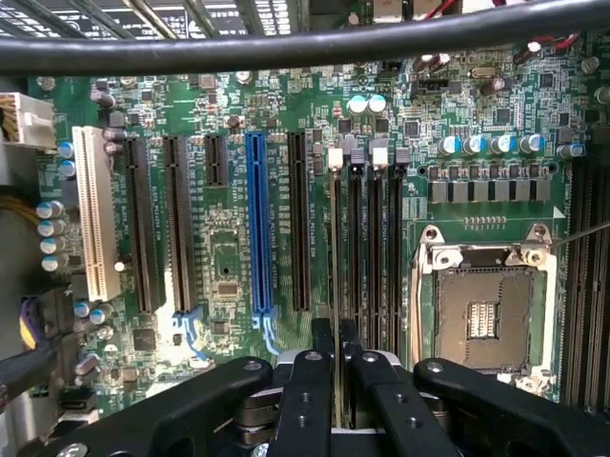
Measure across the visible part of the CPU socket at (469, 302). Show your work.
Actual size ~ 7.8 cm
Edge pixels: (410, 300), (555, 306)
Size in pixels = sqrt((555 - 410)**2 + (306 - 300)**2) = 145 px
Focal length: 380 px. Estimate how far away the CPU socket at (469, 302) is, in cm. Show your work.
Distance = focal length * actual size / size in pixels = 380 * 7.8 / 145 = 20.4 cm
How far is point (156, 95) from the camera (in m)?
0.189
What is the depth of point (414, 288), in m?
0.197
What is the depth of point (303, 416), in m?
0.080
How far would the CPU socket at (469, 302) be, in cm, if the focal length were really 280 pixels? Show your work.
Distance = focal length * actual size / size in pixels = 280 * 7.8 / 145 = 15.1 cm
